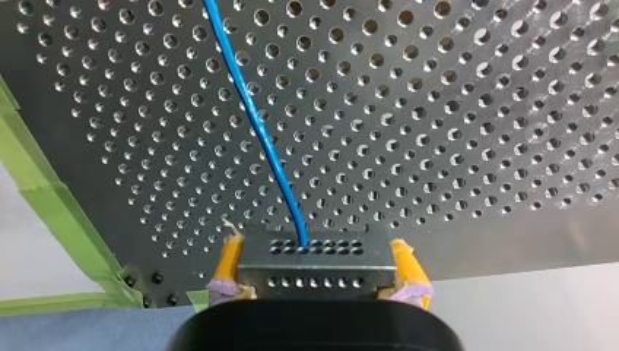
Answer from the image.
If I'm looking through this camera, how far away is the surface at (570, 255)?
About 0.340 m.
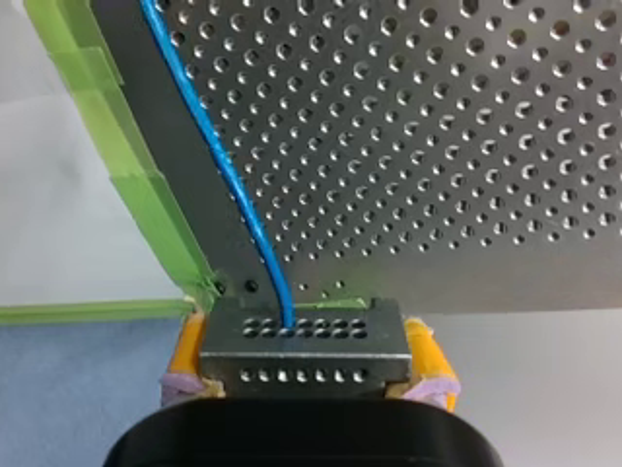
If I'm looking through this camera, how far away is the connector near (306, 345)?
About 0.111 m.
